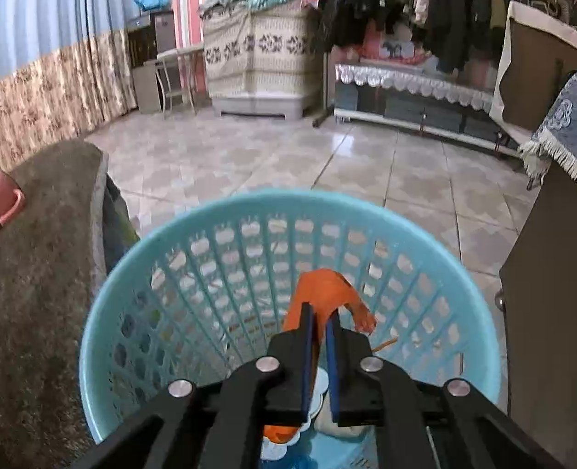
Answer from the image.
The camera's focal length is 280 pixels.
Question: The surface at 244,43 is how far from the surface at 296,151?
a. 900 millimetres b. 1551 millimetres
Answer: a

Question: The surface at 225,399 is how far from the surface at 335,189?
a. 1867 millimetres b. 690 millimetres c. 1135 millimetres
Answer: c

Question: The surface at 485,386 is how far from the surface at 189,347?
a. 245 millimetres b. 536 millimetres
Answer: a

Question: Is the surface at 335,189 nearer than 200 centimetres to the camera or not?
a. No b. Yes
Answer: b

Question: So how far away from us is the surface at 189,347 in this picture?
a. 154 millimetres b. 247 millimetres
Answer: b

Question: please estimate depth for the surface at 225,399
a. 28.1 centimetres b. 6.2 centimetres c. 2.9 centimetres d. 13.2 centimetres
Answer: b

